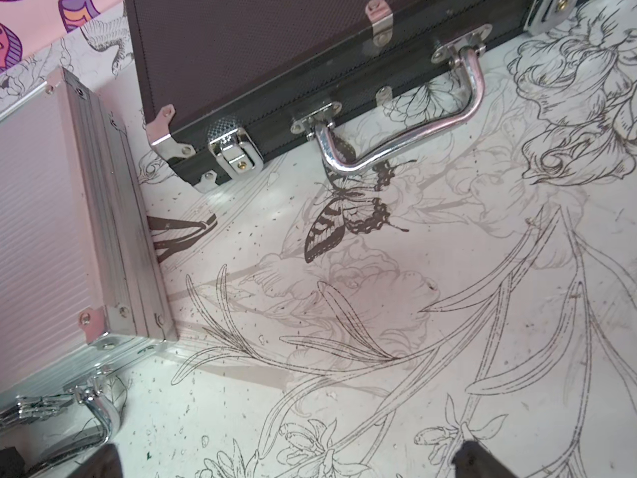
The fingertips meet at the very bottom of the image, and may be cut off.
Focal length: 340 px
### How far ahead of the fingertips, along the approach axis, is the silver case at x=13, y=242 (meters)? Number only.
0.161

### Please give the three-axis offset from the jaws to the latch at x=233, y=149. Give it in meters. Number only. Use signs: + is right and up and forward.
(-0.037, 0.056, 0.168)

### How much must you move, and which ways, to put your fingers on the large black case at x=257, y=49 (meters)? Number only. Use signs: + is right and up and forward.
(-0.020, 0.109, 0.179)

